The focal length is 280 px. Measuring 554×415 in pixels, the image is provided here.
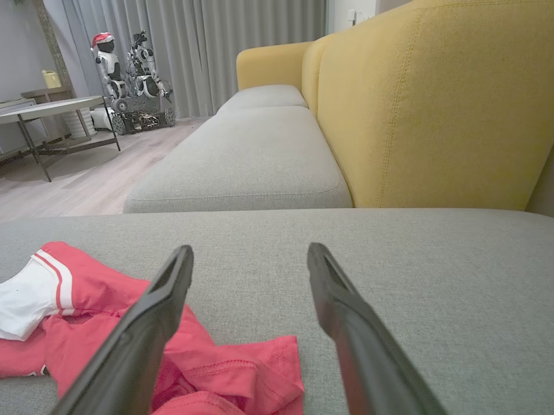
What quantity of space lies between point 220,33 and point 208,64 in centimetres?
35.9

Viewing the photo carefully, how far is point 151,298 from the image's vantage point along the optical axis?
7.8cm

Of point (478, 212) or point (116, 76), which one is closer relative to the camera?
point (478, 212)

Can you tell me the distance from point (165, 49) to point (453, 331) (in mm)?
4054

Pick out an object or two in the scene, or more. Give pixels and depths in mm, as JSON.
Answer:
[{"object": "garment", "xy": [95, 299], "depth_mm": 264}]

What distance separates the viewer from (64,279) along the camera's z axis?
28.8 centimetres

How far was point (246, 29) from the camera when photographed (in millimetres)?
3363

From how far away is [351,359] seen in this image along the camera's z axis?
0.069 m

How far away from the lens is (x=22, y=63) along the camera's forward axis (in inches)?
102.33

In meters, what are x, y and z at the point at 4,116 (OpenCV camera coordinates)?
(-1.714, -0.588, 1.618)

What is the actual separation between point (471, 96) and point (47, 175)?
90.46 inches

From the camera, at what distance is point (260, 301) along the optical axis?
0.282m

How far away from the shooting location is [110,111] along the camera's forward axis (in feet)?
10.346

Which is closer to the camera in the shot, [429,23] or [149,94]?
[429,23]

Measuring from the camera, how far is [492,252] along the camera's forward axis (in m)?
0.356

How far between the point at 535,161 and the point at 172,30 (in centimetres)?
383.6

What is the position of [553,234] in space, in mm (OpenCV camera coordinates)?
(369, 36, 402)
